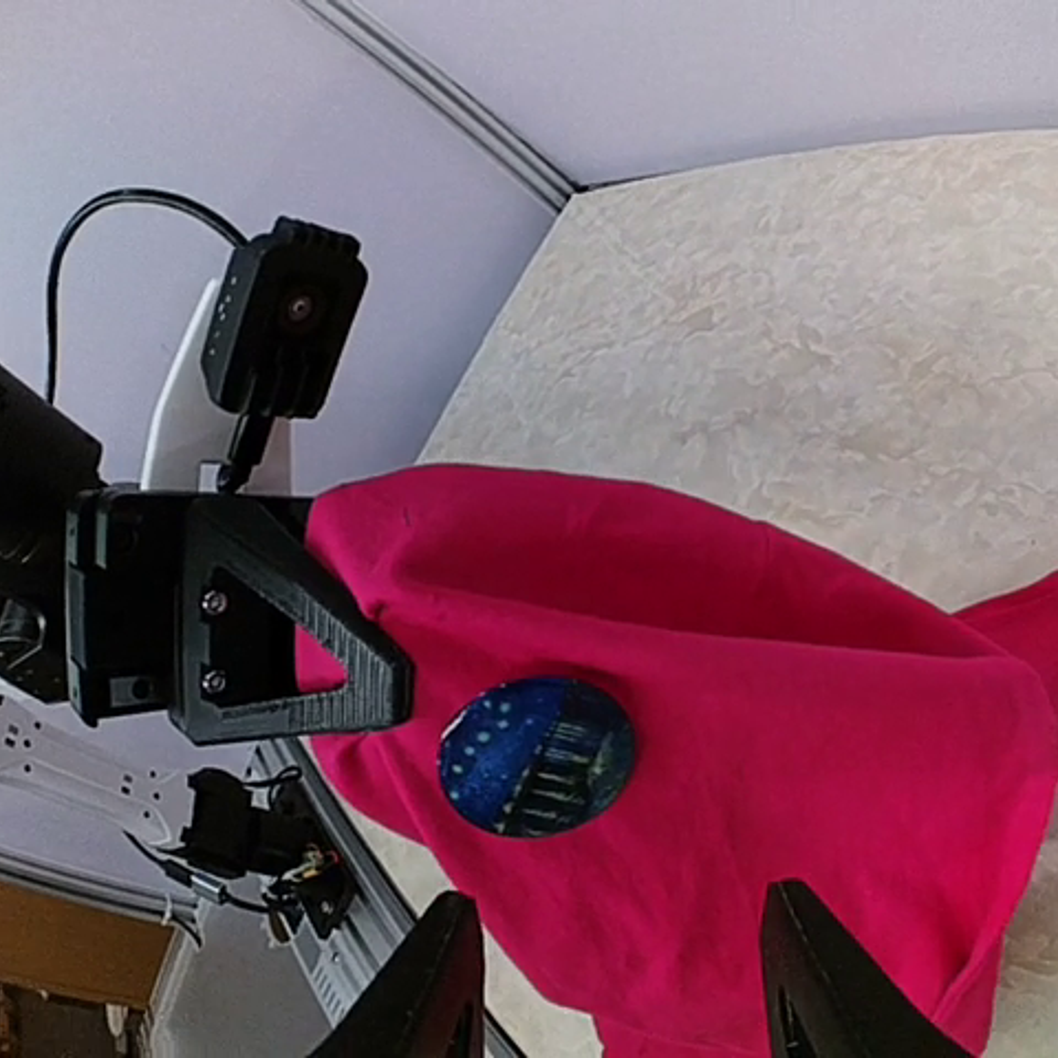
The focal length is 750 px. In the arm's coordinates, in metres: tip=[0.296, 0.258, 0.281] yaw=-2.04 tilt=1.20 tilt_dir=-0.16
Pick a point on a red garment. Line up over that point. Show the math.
Red garment: at (856, 739)
Going straight down, the gripper lands at: (918, 946)
Offset right in the image ≈ 0.010 m, ignoring height (the point only appears left of the landing spot because of the viewpoint)
Offset up in the image ≈ 0.048 m
Image right, in the arm's axes = (cos(yaw), sin(yaw)) = (cos(-2.04), sin(-2.04)) = (-0.452, -0.892)
Image up, in the arm's axes = (-sin(yaw), cos(yaw)) = (0.892, -0.452)
Move = offset right * image right + offset up * image up = 0.010 * (-0.452, -0.892) + 0.048 * (0.892, -0.452) = (0.038, -0.031) m
Target = tip + move = (0.296, 0.258) + (0.038, -0.031) = (0.334, 0.227) m
Length of the move = sqrt(0.038^2 + (-0.031)^2) = 0.049 m
Lined up before moving (within 0.02 m)? 0.049 >= 0.02, so no
